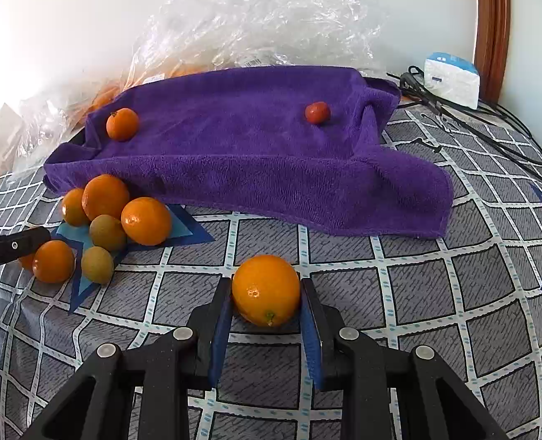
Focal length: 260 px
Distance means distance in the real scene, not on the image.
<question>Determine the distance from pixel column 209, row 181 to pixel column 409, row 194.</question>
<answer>12.0 centimeters.</answer>
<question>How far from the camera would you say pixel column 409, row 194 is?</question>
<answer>13.0 centimeters.</answer>
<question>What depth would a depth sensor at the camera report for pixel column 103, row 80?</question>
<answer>35.0 centimeters.</answer>
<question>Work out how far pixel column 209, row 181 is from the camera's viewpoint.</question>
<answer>15.6 centimeters.</answer>
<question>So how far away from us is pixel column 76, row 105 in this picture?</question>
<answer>30.3 centimeters.</answer>
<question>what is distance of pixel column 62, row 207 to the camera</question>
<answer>16.2 centimeters.</answer>
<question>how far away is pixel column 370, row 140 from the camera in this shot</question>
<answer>15.3 centimeters.</answer>
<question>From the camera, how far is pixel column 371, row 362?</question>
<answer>6.1 centimeters.</answer>
